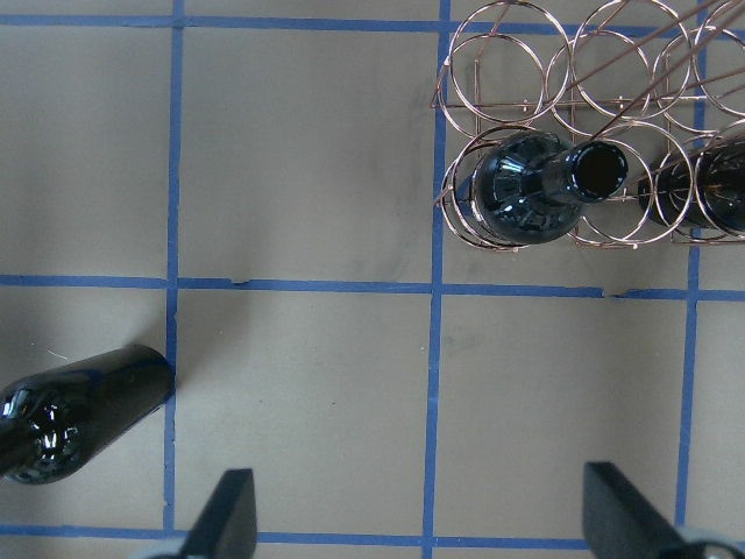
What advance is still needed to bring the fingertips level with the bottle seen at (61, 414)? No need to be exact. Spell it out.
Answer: One hundred eighty millimetres
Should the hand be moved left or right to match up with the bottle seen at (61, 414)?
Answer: Left
